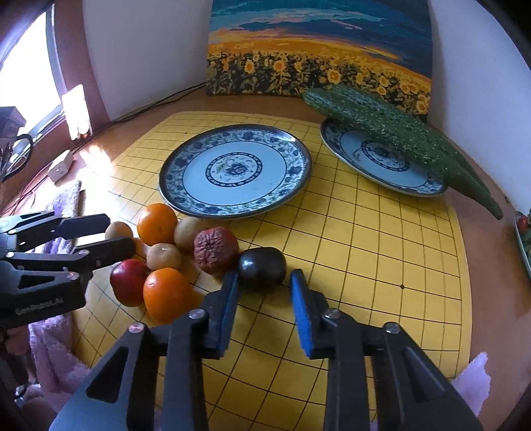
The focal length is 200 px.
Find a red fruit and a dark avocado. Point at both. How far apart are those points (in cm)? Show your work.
Red fruit: pixel (129, 274), depth ≈ 10.2 cm
Dark avocado: pixel (262, 265), depth ≈ 11.2 cm
Difference across the image ≈ 8.2 cm
Depth difference = 11.2 - 10.2 = 1.0 cm
Total distance = √(difference across the image² + depth difference²) = √(8.2² + 1.0²) = 8.3 cm
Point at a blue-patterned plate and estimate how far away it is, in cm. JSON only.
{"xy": [236, 171], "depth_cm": 19.3}
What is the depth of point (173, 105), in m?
0.367
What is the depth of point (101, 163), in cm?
24.4
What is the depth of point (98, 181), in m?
0.208
